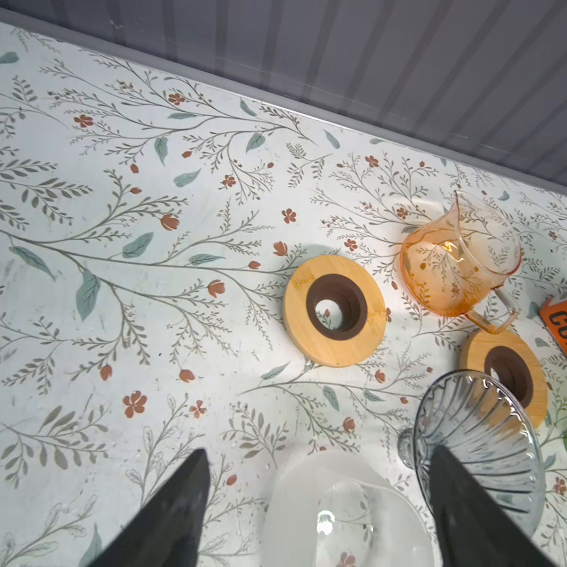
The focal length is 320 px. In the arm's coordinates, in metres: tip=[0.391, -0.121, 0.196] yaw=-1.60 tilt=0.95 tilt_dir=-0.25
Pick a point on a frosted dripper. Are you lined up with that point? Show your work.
Frosted dripper: pixel (345, 511)
Going straight down, the gripper lands at: (247, 457)
Error right in the image ≈ 0.082 m
Error up in the image ≈ -0.037 m
Image right, in the arm's axes = (cos(yaw), sin(yaw)) = (cos(-1.60), sin(-1.60)) = (-0.029, -1.000)
Image up, in the arm's axes = (-sin(yaw), cos(yaw)) = (1.000, -0.029)
Move = error right * image right + error up * image up = 0.082 * (-0.029, -1.000) + (-0.037) * (1.000, -0.029) = (-0.039, -0.081) m
Target = tip + move = (0.391, -0.121) + (-0.039, -0.081) = (0.352, -0.202) m
Distance to move = sqrt((-0.039)^2 + (-0.081)^2) = 0.090 m
Lined up (within 0.02 m)? 0.090 >= 0.02, so no
